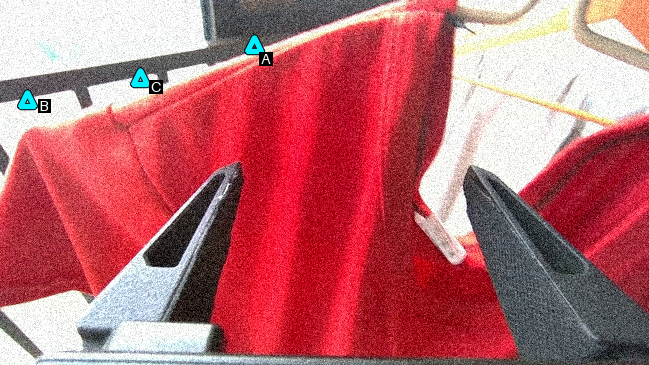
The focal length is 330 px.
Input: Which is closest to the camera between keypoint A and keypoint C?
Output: Keypoint C.
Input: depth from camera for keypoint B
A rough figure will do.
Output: Approximately 49 cm.
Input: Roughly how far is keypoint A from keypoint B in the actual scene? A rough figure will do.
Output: Approximately 40 cm.
